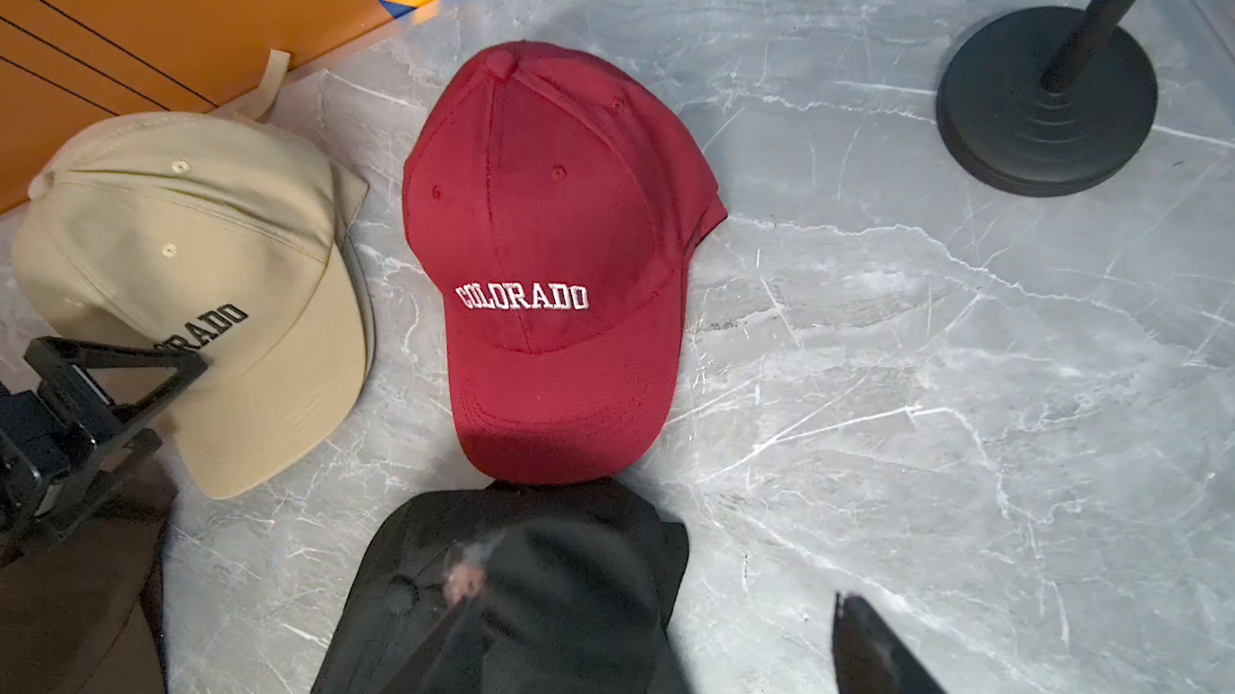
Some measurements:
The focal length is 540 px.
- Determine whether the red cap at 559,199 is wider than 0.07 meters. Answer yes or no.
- yes
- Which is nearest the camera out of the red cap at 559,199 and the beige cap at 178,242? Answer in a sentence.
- That's the red cap.
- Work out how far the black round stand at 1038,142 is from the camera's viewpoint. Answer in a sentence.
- It's about 0.317 meters away.
